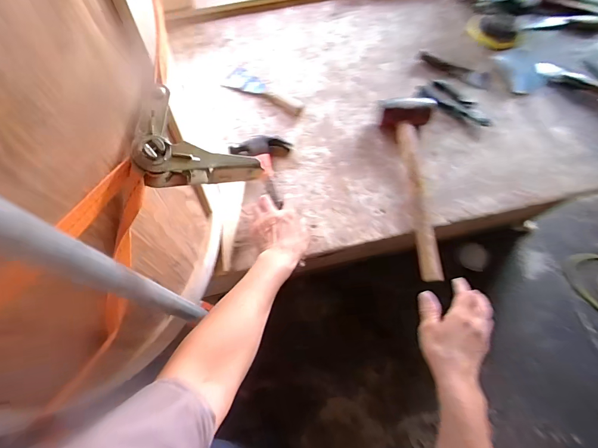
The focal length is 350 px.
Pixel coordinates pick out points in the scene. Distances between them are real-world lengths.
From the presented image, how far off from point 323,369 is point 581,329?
1.05 metres

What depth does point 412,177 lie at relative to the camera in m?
0.69

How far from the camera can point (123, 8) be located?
237mm

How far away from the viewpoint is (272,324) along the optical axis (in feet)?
4.24

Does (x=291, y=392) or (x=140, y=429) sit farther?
(x=291, y=392)

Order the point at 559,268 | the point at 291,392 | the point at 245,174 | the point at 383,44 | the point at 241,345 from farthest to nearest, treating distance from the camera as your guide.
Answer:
the point at 559,268 > the point at 291,392 > the point at 383,44 > the point at 241,345 > the point at 245,174

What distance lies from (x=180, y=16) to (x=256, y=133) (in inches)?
14.13

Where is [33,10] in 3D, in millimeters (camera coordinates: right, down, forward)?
(-136, -110, 164)

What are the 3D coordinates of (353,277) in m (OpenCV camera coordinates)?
(0.194, 0.195, 1.298)

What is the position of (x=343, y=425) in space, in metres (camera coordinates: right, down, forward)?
(0.152, 0.721, 1.268)

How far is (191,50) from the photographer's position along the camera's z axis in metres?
0.80

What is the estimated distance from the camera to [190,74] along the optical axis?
775 millimetres

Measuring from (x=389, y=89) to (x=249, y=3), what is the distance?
40.5cm

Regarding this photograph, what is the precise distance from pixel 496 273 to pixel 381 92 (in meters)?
1.20

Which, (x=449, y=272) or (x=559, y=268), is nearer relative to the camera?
(x=559, y=268)

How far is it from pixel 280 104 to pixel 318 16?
0.28 m

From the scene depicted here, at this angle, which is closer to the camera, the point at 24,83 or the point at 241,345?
the point at 24,83

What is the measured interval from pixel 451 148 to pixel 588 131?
0.24 m

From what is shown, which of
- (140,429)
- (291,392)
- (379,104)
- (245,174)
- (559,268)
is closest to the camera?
(140,429)

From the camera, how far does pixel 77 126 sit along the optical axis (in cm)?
21.3

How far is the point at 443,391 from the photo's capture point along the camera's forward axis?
46.4 centimetres

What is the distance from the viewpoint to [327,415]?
1.27 meters

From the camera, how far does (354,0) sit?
0.87 meters
